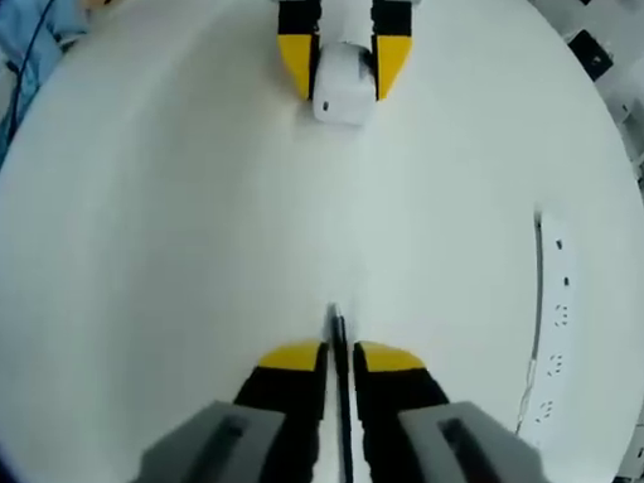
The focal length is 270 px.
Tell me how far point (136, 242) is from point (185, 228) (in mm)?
46

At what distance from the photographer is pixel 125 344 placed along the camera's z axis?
0.456ft

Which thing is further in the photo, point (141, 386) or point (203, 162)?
point (203, 162)

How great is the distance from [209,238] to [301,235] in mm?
67

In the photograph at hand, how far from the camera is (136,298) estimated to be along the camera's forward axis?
6.14 inches

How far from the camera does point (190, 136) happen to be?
190 mm

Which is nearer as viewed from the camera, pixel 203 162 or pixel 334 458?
pixel 334 458

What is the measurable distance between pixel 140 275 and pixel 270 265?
10.2 centimetres

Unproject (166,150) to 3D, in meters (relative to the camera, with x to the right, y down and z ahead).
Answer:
(-0.131, -0.074, 0.186)

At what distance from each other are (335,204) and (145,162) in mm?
166

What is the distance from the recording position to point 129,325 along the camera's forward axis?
14.6 cm

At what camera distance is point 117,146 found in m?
0.18

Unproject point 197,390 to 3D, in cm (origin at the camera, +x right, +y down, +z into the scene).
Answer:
(-8.4, 9.9, 14.3)

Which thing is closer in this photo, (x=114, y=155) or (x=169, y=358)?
(x=169, y=358)

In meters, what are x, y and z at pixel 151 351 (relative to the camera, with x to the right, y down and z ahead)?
(-0.118, 0.076, 0.145)

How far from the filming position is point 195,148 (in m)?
0.19

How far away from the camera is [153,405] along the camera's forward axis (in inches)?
5.01

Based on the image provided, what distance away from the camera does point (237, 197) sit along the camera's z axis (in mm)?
184

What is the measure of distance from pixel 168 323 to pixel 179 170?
11.6 centimetres

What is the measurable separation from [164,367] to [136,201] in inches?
5.14

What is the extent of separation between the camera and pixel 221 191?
184 mm
